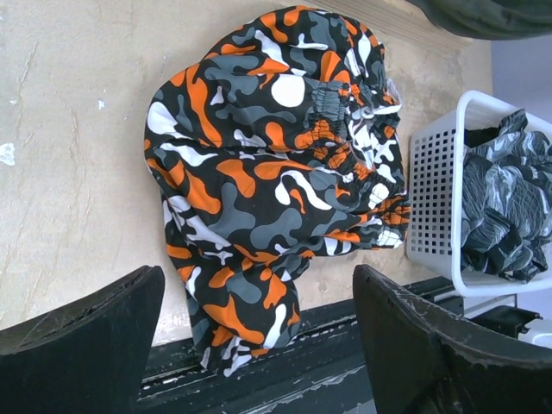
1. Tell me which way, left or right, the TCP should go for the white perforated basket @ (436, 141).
right
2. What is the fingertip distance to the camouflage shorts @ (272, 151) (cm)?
around 21.7 centimetres
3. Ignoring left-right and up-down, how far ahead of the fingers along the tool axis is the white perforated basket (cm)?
around 32.4 centimetres
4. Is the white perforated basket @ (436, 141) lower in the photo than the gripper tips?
no
